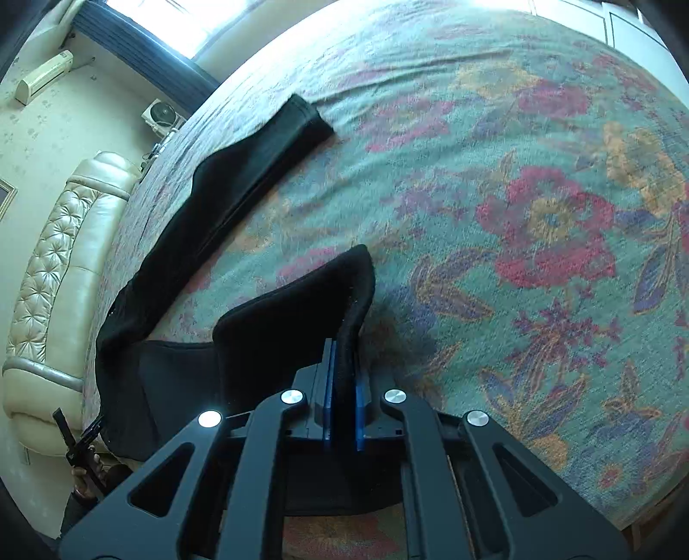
<question>I'd like the distance from the camera to the spot at (502, 176). Give it in inches. Digits only.</question>
<answer>4.6</answer>
<question>I'd like the distance from the camera to the spot at (508, 365). Give it in inches. Digits only.</question>
<answer>3.6</answer>
<question>I'd like the distance from the camera to the spot at (284, 423). Give it in inches. Digits only.</question>
<answer>2.6</answer>
<question>I'd like the distance from the camera to the spot at (221, 304). Give it in inches. Digits only.</question>
<answer>8.2</answer>
<question>I'd like the distance from the camera to the spot at (160, 263). Give it in inches. Digits only.</question>
<answer>11.4</answer>
